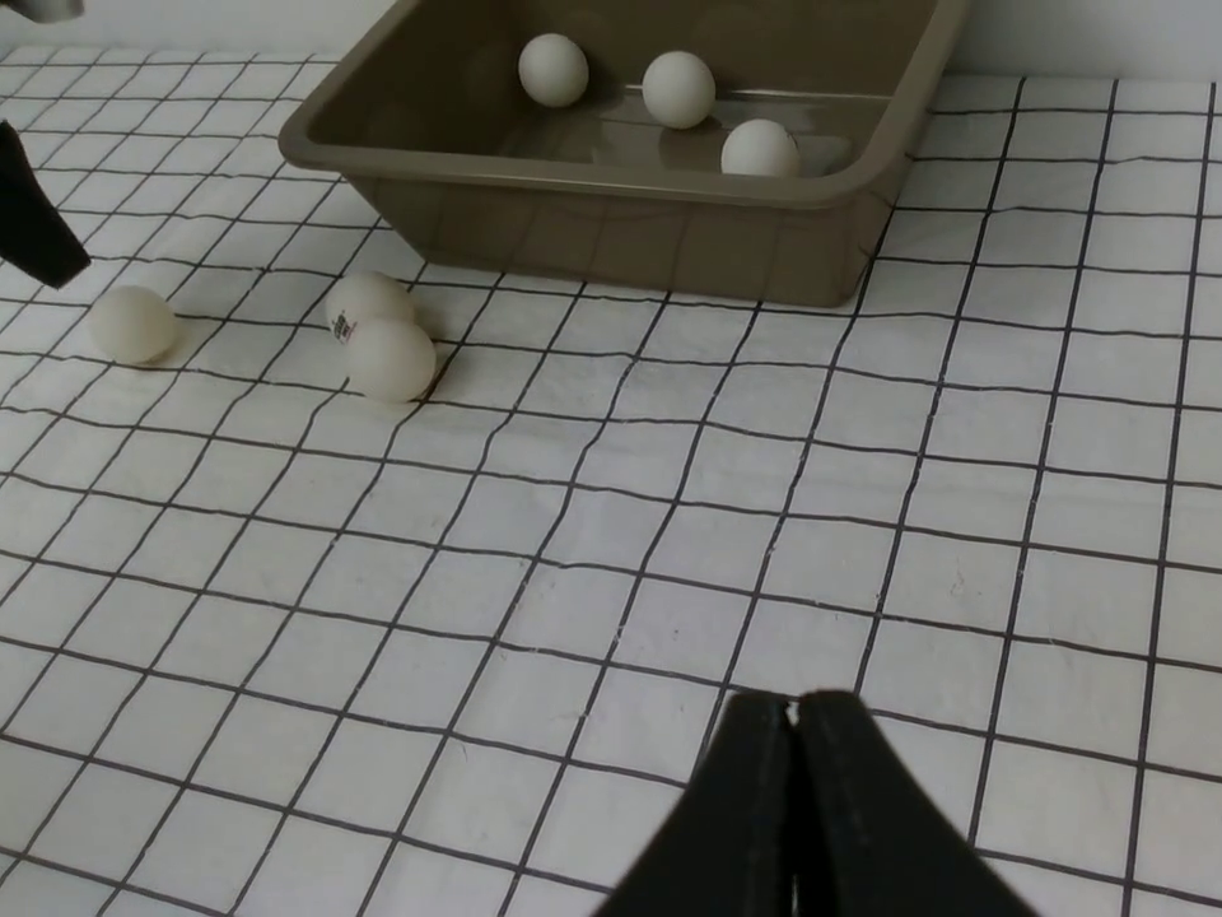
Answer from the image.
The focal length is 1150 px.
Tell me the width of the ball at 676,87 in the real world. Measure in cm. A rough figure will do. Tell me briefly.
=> Side to side, the width of the ball at 676,87 is about 4cm.
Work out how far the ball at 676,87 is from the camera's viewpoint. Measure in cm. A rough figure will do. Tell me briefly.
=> In this image, the depth of the ball at 676,87 is roughly 63cm.
